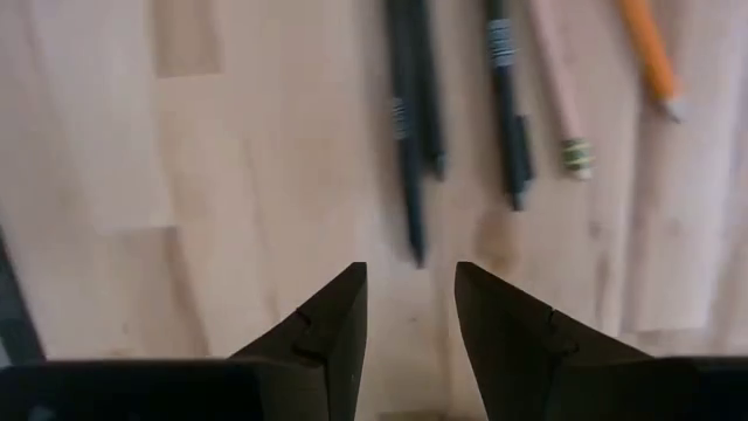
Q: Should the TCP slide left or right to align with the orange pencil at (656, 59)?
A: right
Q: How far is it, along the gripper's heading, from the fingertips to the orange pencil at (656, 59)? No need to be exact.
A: approximately 3 inches
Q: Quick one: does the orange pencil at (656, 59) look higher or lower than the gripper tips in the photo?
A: higher
